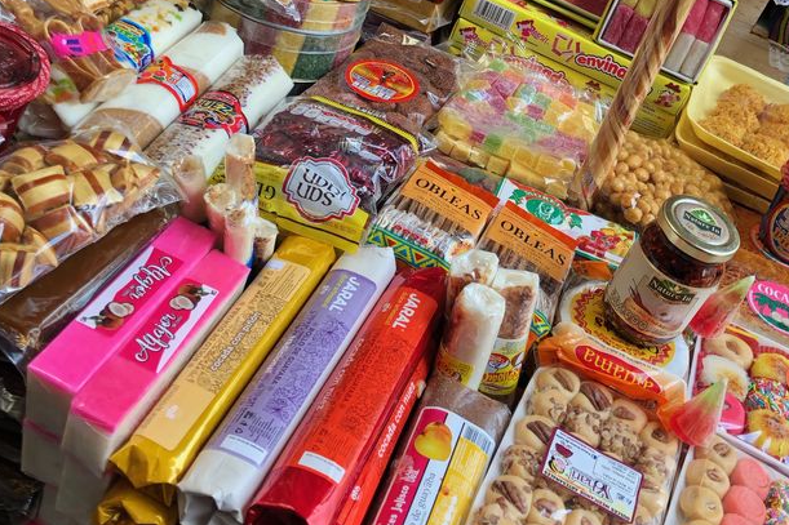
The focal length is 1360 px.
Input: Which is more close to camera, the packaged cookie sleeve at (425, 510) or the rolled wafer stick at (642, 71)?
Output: The packaged cookie sleeve is nearer the lens.
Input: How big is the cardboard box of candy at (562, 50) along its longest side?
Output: 21.1 cm or so.
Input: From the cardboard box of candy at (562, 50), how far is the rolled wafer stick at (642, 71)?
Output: Just about 22.3 cm.
